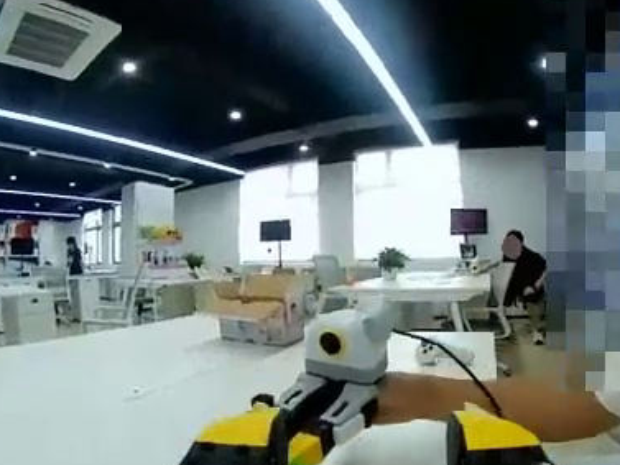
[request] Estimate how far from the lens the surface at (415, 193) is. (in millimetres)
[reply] Somewhere near 4932 millimetres.
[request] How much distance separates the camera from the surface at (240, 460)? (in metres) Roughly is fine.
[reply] 0.07 metres or so.
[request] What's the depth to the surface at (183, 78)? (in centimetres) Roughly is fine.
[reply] 333 centimetres or so.
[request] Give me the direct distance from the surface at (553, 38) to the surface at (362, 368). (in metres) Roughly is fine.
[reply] 3.54 metres or so.
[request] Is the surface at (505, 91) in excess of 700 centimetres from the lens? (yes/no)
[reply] no
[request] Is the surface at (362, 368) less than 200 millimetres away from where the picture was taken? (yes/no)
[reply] no
